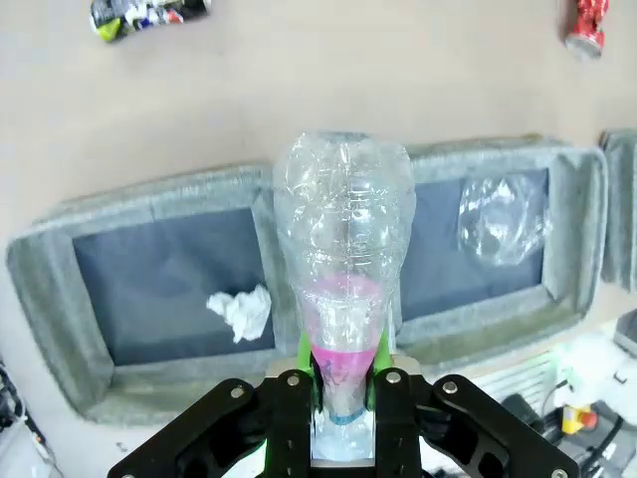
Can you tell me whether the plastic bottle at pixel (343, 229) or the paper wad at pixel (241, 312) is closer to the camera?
Should be the plastic bottle.
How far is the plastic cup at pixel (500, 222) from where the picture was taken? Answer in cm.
It's roughly 37.4 cm from the lens.
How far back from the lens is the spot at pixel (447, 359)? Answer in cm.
The spot at pixel (447, 359) sits about 36.4 cm away.
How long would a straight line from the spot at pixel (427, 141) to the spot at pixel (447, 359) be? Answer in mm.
Best guess: 234 mm.
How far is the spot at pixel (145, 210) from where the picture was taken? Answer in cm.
32.5 cm.
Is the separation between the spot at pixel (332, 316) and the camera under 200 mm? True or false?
true
